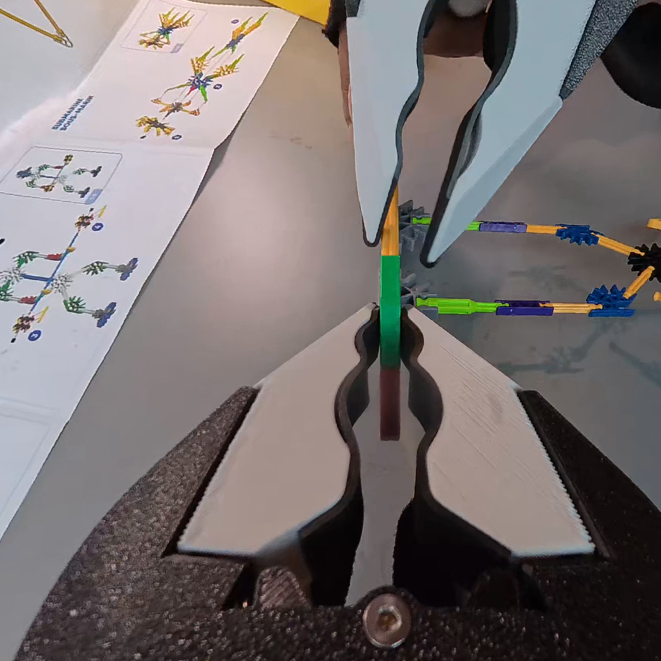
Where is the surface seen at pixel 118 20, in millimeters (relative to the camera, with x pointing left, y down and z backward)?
(170, -257, -403)

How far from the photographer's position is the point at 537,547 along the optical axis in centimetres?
5.8

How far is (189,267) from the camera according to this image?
26.2cm

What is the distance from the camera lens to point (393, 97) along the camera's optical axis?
131 millimetres

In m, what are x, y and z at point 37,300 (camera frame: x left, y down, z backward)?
(0.160, -0.014, -0.268)

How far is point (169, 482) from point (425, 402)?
0.056 m

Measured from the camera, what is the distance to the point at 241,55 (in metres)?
0.365

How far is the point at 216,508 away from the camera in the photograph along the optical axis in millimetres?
72

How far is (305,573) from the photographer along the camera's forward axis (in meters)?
0.070

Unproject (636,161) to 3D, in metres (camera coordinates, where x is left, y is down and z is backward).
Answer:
(-0.189, -0.103, -0.236)

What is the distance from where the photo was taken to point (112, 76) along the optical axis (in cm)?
37.7

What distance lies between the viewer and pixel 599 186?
9.16 inches

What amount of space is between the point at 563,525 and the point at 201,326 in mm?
208

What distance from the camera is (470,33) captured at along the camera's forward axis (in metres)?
0.176
